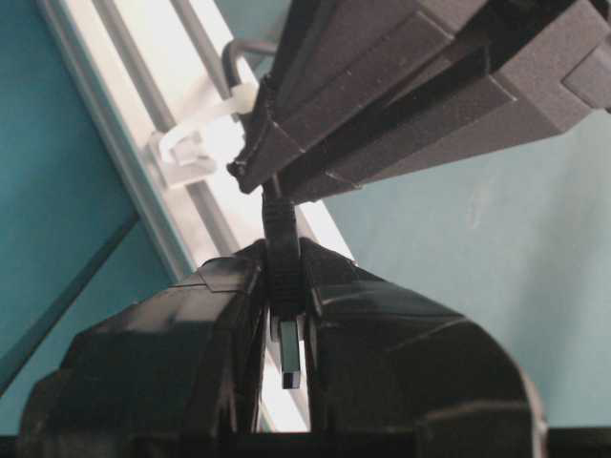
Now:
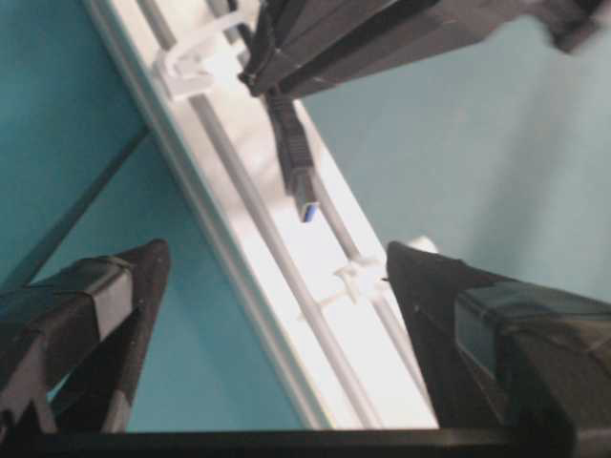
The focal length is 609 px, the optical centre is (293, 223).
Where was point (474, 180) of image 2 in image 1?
[500, 267]
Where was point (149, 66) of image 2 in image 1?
[142, 149]
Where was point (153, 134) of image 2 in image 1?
[144, 223]
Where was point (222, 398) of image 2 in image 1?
out of view
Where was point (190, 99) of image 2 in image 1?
[188, 187]
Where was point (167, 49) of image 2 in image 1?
[164, 131]
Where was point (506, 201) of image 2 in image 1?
[534, 290]
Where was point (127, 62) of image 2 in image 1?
[117, 142]
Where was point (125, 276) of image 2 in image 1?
on the gripper
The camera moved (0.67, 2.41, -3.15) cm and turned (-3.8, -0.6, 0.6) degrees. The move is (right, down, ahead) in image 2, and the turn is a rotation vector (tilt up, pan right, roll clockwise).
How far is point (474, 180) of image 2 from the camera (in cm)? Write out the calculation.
Match in image 1: (500, 267)
Lens distortion: small
With the camera's turn undone = (500, 267) rotated by (3.8, 0.6, -0.6) degrees = (507, 224)
Shift in y = 224 - 180 = 44 px
Pixels from centre = 224 - 223 = 1 px
Depth = (focal length * move down - pixels from centre * move ahead) / shift = (609 * 2.41 - 1 * (-3.15)) / 44 = (1467.69 - (-3.15)) / 44 = 1470.84 / 44 = 33.4 cm
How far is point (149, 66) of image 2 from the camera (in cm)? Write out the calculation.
Match in image 1: (142, 149)
Lens distortion: small
With the camera's turn undone = (142, 149) rotated by (3.8, 0.6, -0.6) degrees = (146, 109)
Shift in y = 109 - 66 = 43 px
Pixels from centre = 109 - 223 = -114 px
Depth = (focal length * move down - pixels from centre * move ahead) / shift = (609 * 2.41 - (-114) * (-3.15)) / 43 = (1467.69 - 359.1) / 43 = 1108.59 / 43 = 25.8 cm
